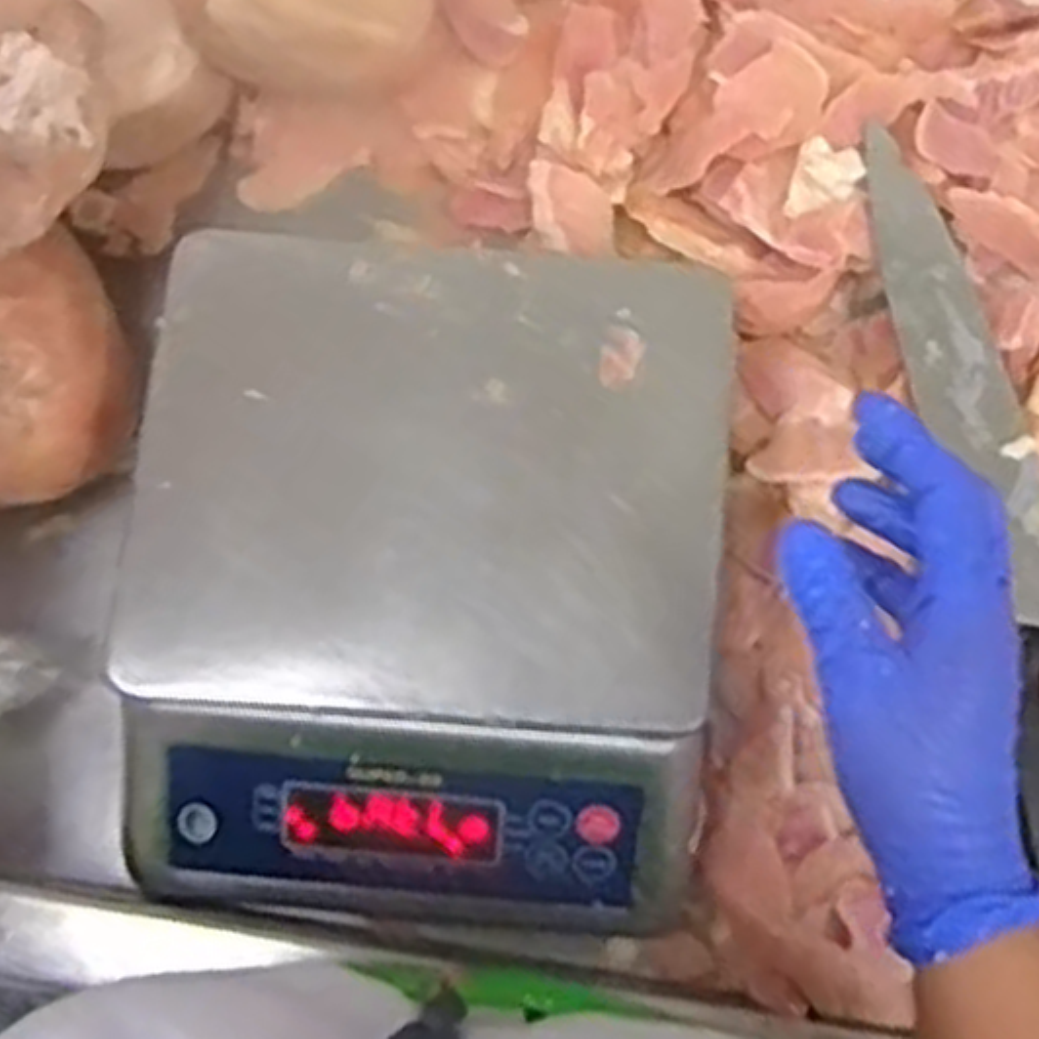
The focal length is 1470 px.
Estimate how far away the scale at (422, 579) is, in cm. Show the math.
Edge pixels: (418, 246), (418, 917)
Actual span ≈ 27.3 cm
Span in pixels = 917 − 246 = 671 px
Depth = focal length × actual span / span in pixels = 1470 × 27.3 / 671 = 59.8 cm
